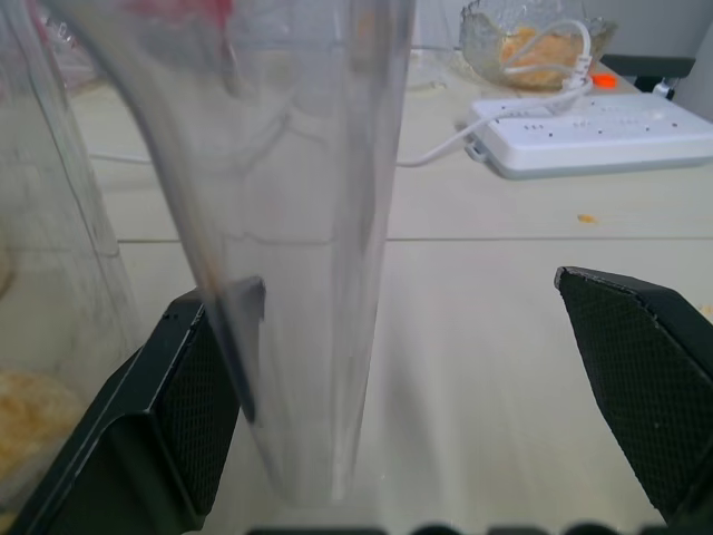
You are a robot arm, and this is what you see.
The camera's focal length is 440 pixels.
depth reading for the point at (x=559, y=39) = 47 centimetres
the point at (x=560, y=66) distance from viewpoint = 45 centimetres
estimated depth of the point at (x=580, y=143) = 33 centimetres
